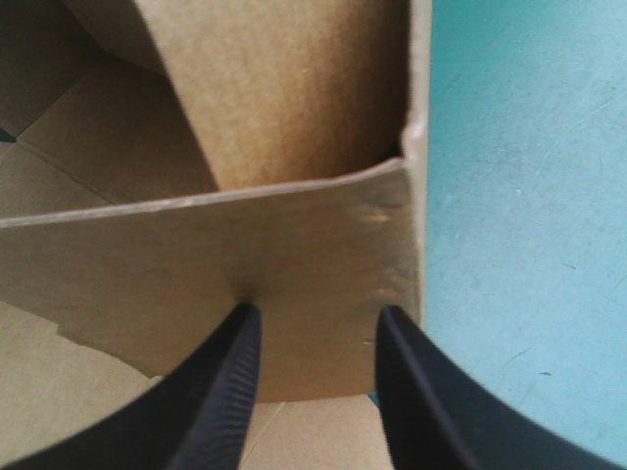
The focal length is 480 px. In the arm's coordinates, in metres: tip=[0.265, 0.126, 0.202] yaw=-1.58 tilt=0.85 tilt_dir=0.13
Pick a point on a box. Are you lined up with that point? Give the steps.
Box: at (199, 165)
Where the gripper would land if lowered vertically: (346, 387)
Gap right in the image ≈ -0.093 m
Gap up in the image ≈ 0.137 m
Image right, in the arm's axes = (cos(yaw), sin(yaw)) = (cos(-1.58), sin(-1.58)) = (-0.009, -1.000)
Image up, in the arm's axes = (-sin(yaw), cos(yaw)) = (1.000, -0.009)
Move = gap right × image right + gap up × image up = -0.093 × (-0.009, -1.000) + 0.137 × (1.000, -0.009) = (0.138, 0.092) m
Target = tip + move = (0.265, 0.126) + (0.138, 0.092) = (0.403, 0.218) m
Distance to move = √(0.138² + 0.092²) = 0.166 m
Lined up (within 0.02 m)? 0.166 ≥ 0.02, so no
